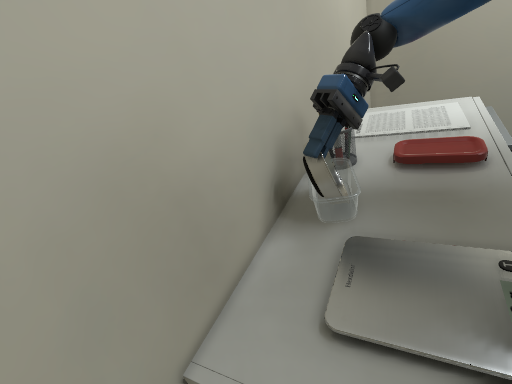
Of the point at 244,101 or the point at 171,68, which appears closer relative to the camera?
the point at 171,68

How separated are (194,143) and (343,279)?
0.271 m

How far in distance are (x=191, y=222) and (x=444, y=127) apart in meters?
0.716

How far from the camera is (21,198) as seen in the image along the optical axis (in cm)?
19.7

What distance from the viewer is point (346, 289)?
0.366 metres

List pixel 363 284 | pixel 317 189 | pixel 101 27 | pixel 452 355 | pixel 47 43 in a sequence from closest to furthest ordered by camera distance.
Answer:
pixel 47 43
pixel 101 27
pixel 452 355
pixel 363 284
pixel 317 189

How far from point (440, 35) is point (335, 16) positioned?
2.976 feet

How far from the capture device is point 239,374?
32.5 centimetres

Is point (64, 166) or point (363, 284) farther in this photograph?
point (363, 284)

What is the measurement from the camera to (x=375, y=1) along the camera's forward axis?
1509mm

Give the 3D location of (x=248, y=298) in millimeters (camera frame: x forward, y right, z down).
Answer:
(415, -11, 160)

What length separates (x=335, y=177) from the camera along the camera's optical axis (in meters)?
0.595

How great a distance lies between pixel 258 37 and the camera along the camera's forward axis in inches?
19.24

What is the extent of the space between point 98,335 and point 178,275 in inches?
4.00

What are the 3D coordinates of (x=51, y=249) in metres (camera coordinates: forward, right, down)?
(0.214, -0.159, 0.045)

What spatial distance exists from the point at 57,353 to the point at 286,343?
0.782 ft

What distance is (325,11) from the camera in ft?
2.776

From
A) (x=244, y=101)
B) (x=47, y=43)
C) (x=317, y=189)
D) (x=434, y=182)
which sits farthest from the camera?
(x=434, y=182)

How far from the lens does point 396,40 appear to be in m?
0.478

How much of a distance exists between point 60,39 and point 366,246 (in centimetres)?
43.2

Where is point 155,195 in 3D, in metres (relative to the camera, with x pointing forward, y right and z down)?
(0.300, -0.109, 0.004)

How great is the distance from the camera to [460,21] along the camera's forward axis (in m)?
1.409

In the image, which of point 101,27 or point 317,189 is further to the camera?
point 317,189
